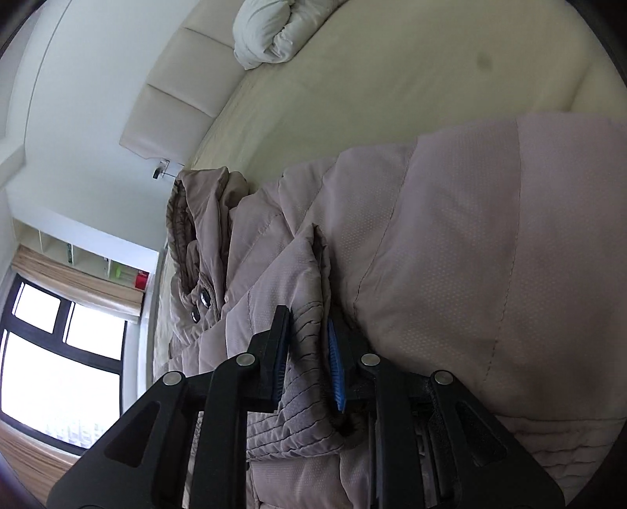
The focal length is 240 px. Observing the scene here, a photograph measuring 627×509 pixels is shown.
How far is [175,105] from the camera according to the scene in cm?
117.0

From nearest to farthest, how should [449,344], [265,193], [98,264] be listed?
1. [449,344]
2. [265,193]
3. [98,264]

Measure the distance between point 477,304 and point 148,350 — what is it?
1613mm

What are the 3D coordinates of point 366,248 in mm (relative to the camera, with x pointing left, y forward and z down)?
(-30, 118, -4)

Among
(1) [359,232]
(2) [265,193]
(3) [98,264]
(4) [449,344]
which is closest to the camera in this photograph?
(4) [449,344]

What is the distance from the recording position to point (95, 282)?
6.033ft

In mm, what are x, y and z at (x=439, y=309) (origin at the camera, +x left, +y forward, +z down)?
(-47, 75, 19)

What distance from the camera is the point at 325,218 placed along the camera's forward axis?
149 mm

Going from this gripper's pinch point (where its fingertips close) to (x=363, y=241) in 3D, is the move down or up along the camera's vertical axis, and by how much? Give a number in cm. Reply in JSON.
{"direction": "up", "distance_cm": 4.4}

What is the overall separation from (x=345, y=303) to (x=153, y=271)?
7.281 feet

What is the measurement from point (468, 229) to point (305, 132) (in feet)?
0.869

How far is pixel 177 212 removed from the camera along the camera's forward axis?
1.393 ft

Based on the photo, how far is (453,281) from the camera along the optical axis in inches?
2.96

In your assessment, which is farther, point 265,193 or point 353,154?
point 265,193

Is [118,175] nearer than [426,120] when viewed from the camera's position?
No

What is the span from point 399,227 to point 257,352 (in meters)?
0.079

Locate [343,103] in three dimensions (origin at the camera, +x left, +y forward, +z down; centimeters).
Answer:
(-4.4, 24.0, -17.5)

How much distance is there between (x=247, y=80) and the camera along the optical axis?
1.018 meters

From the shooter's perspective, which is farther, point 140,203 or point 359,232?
point 140,203

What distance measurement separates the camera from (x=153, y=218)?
1831 millimetres

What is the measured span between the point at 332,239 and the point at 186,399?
0.107m

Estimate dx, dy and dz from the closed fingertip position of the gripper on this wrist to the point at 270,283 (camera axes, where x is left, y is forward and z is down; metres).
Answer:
(0.023, 0.026, -0.019)

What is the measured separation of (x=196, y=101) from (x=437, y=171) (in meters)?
1.588

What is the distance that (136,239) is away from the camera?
1.686 m

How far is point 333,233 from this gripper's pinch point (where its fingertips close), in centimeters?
5.2

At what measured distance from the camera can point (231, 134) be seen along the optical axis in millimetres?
704

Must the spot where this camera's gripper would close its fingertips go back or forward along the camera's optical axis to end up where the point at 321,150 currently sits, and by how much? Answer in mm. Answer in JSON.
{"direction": "forward", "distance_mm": 113}
